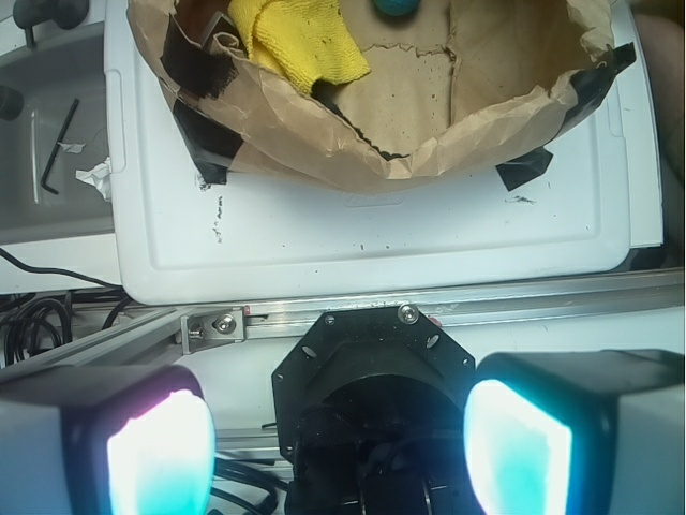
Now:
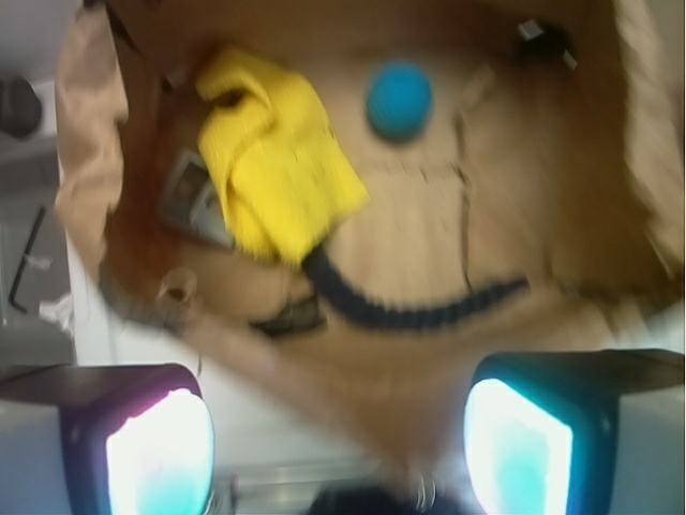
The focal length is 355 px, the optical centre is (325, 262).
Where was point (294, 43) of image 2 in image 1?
out of view
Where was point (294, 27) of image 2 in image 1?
out of view
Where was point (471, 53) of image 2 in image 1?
out of view
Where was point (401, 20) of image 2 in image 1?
out of view
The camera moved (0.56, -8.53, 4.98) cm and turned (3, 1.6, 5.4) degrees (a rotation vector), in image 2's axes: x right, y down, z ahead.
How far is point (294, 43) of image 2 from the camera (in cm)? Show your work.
Match in image 1: out of view, so can't triangulate
Depth ≈ 22.3 cm
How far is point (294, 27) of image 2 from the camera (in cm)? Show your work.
Match in image 1: out of view, so can't triangulate
Depth ≈ 21.5 cm
